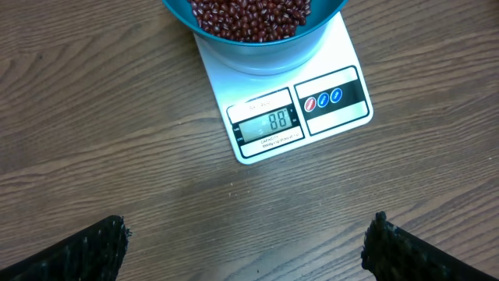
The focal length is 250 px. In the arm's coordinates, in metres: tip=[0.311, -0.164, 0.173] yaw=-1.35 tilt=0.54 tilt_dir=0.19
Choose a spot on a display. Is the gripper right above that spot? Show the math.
Display: pixel (273, 122)
Spot straight below the gripper: (246, 187)
Error right in the image ≈ 0.027 m
Error up in the image ≈ 0.068 m
Image right, in the arm's axes = (cos(yaw), sin(yaw)) = (cos(-1.35), sin(-1.35)) = (0.219, -0.976)
Image up, in the arm's axes = (-sin(yaw), cos(yaw)) = (0.976, 0.219)
Move = error right · image right + error up · image up = 0.027 · (0.219, -0.976) + 0.068 · (0.976, 0.219) = (0.072, -0.011) m
Goal = tip + move = (0.311, -0.164) + (0.072, -0.011) = (0.383, -0.175) m
Distance to move = √(0.072² + (-0.011)²) = 0.073 m
Lined up (within 0.02 m)? 0.073 ≥ 0.02, so no
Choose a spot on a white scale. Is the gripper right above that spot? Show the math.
White scale: pixel (295, 106)
Spot straight below the gripper: (246, 187)
Error right in the image ≈ 0.049 m
Error up in the image ≈ 0.084 m
Image right, in the arm's axes = (cos(yaw), sin(yaw)) = (cos(-1.35), sin(-1.35)) = (0.219, -0.976)
Image up, in the arm's axes = (-sin(yaw), cos(yaw)) = (0.976, 0.219)
Move = error right · image right + error up · image up = 0.049 · (0.219, -0.976) + 0.084 · (0.976, 0.219) = (0.093, -0.029) m
Goal = tip + move = (0.311, -0.164) + (0.093, -0.029) = (0.404, -0.193) m
Distance to move = √(0.093² + (-0.029)²) = 0.097 m
Lined up (within 0.02 m)? 0.097 ≥ 0.02, so no
